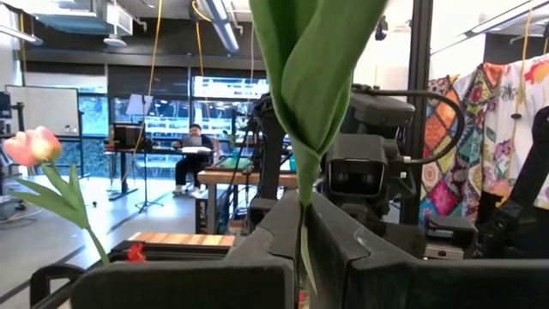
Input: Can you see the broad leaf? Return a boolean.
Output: true
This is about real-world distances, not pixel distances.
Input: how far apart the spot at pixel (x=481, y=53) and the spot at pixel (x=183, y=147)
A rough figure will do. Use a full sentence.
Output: The spot at pixel (x=183, y=147) lies at a distance from the spot at pixel (x=481, y=53) of about 4.3 m.
